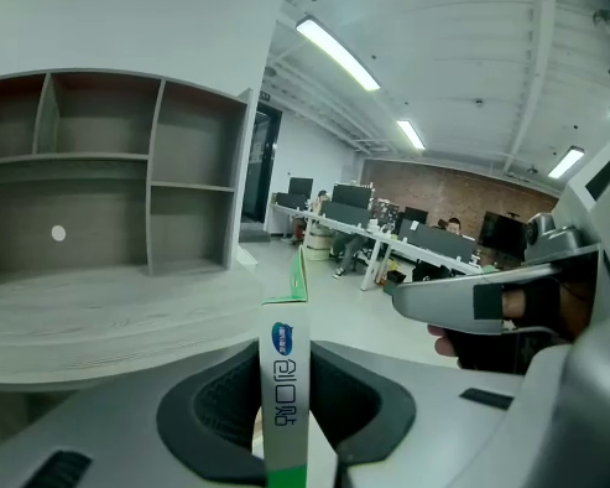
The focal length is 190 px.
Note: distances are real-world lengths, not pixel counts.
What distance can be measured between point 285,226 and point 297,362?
4024mm

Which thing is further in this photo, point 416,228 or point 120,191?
point 416,228

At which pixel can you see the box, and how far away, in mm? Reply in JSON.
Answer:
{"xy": [283, 401], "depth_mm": 79}

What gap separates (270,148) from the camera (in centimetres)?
336.7

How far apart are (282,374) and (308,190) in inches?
126.28

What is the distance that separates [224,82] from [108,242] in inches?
25.69

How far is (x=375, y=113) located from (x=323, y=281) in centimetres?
308.7

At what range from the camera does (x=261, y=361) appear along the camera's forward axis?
0.276ft

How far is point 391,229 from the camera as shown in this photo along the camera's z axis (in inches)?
95.17

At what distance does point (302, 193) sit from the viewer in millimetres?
3238

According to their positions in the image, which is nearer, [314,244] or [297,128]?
[314,244]

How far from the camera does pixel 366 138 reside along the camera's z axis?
413.3 centimetres

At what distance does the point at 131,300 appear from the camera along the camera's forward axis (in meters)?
0.311

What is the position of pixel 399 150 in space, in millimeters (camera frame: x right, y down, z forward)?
(2445, -2375, 4406)

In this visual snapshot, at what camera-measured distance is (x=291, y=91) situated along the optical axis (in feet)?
9.109

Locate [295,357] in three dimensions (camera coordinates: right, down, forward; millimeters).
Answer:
(-4, 59, 88)

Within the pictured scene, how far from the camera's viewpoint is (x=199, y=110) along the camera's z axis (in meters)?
0.461

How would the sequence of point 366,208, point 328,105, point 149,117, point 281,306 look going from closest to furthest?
1. point 281,306
2. point 149,117
3. point 366,208
4. point 328,105
